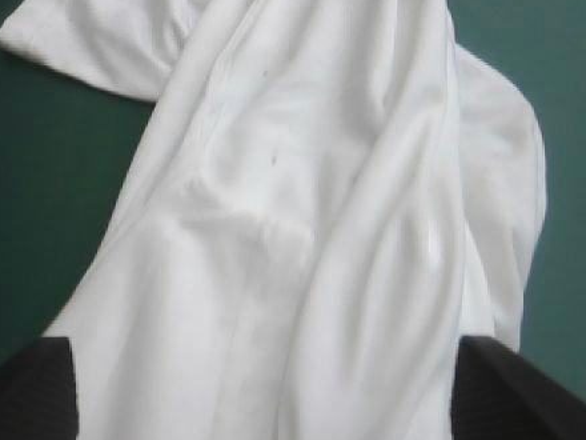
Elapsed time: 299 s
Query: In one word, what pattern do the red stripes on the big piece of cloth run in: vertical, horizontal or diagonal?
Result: Unstriped
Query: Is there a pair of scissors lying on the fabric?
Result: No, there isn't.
Query: Check whether the distance from the camera to pixel (123,416) exceeds 0.2m. Return a boolean.
Result: true
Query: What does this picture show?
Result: A rumpled white piece of cloth lies on a dark green surface, with two dark gripper tips at the bottom corners.
Query: I want to know how far the T-shirt at (296,188) is from pixel (345,30). Measure in m.
Result: 0.086m
Query: How much is the distance from pixel (123,416) to pixel (229,319) (m)?
Result: 0.056m
Query: Relative to the camera, is pixel (556,398) farther off than pixel (229,319)? Return a boolean.
Result: false
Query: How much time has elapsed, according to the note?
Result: The elapsed time is 299 seconds.
